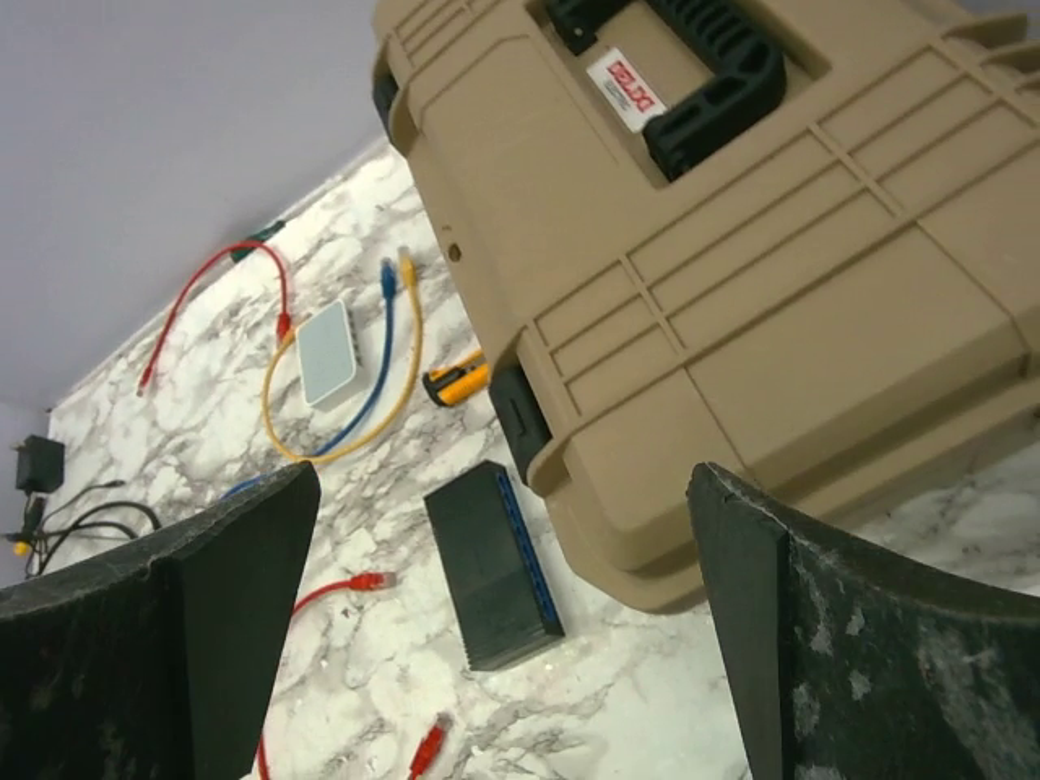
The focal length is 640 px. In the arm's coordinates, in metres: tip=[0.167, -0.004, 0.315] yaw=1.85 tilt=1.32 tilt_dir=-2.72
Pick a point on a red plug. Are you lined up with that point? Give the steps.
Red plug: at (431, 743)
Going straight down, the gripper lands at: (644, 542)
Gap right in the image ≈ -0.247 m
Gap up in the image ≈ -0.088 m
Image right, in the arm's axes = (cos(yaw), sin(yaw)) = (cos(1.85), sin(1.85)) = (-0.276, 0.961)
Image up, in the arm's axes = (-sin(yaw), cos(yaw)) = (-0.961, -0.276)
Move = gap right × image right + gap up × image up = -0.247 × (-0.276, 0.961) + (-0.088) × (-0.961, -0.276) = (0.153, -0.213) m
Target = tip + move = (0.167, -0.004) + (0.153, -0.213) = (0.320, -0.217) m
Length of the move = √(0.153² + (-0.213)²) = 0.262 m
Lined up (within 0.02 m)? 0.262 ≥ 0.02, so no
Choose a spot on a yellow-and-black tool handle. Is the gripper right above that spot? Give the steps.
Yellow-and-black tool handle: at (449, 385)
Going straight down, the gripper lands at: (644, 542)
Gap right in the image ≈ -0.230 m
Gap up in the image ≈ 0.188 m
Image right, in the arm's axes = (cos(yaw), sin(yaw)) = (cos(1.85), sin(1.85)) = (-0.276, 0.961)
Image up, in the arm's axes = (-sin(yaw), cos(yaw)) = (-0.961, -0.276)
Move = gap right × image right + gap up × image up = -0.230 × (-0.276, 0.961) + 0.188 × (-0.961, -0.276) = (-0.117, -0.273) m
Target = tip + move = (0.167, -0.004) + (-0.117, -0.273) = (0.050, -0.277) m
Length of the move = √((-0.117)² + (-0.273)²) = 0.297 m
Lined up (within 0.02 m)? 0.297 ≥ 0.02, so no
